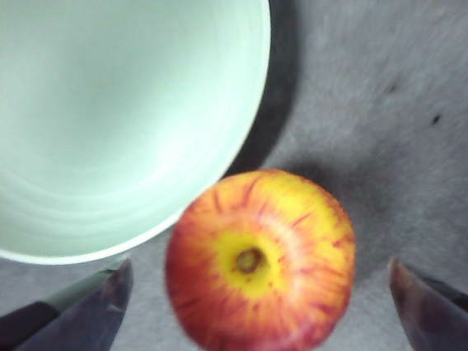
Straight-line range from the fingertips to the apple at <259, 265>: one centimetre.
